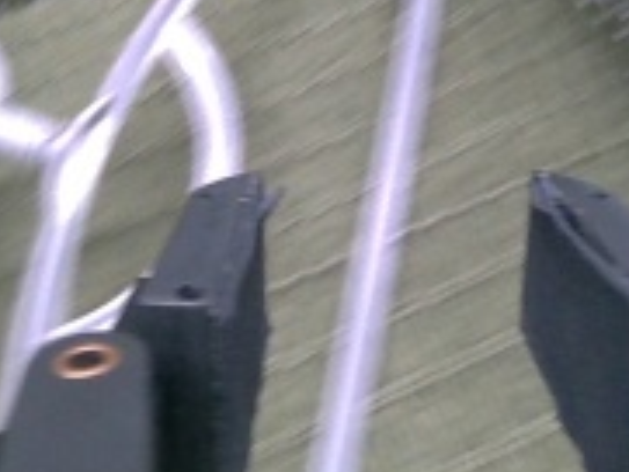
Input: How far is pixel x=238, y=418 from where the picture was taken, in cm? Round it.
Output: 8 cm
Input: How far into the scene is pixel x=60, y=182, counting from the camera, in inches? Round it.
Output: 8 in
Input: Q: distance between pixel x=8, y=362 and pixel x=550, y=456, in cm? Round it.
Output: 17 cm
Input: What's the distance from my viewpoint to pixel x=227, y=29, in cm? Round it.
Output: 30 cm
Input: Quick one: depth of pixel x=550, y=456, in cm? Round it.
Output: 22 cm
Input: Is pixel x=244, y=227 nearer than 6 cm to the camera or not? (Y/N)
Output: N
